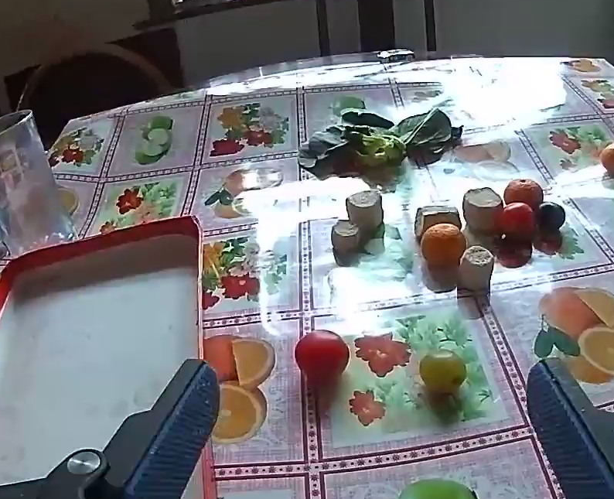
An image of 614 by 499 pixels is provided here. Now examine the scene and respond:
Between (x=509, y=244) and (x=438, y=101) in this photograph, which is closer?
(x=509, y=244)

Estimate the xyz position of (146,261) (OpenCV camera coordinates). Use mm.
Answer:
(-144, 11, 410)

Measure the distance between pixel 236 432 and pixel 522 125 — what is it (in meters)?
0.45

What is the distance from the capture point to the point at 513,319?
0.30 meters

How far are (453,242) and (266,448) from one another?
19.9 centimetres

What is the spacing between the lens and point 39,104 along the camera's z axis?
1.67 meters

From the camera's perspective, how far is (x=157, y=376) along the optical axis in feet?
1.00

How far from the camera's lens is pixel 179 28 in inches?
62.19

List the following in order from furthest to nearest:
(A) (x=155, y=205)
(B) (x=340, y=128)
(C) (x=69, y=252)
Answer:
(B) (x=340, y=128) > (A) (x=155, y=205) > (C) (x=69, y=252)

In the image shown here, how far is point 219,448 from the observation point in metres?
0.26

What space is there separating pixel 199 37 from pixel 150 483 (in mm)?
1765

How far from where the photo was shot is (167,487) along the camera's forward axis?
0.09 m

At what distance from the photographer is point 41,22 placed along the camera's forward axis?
1508mm

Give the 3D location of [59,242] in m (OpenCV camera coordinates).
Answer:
(-0.253, -0.005, 0.439)

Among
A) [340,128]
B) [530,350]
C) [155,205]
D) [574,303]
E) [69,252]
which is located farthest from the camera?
[340,128]

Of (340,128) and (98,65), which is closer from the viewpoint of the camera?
(340,128)

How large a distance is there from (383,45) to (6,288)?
1423 millimetres

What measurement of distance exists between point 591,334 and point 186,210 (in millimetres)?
389

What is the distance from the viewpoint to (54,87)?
164.4cm

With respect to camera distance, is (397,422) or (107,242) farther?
(107,242)

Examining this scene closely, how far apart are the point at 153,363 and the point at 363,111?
0.40m

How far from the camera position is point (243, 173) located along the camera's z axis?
515 mm

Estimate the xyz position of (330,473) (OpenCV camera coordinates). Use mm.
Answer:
(10, 119, 233)
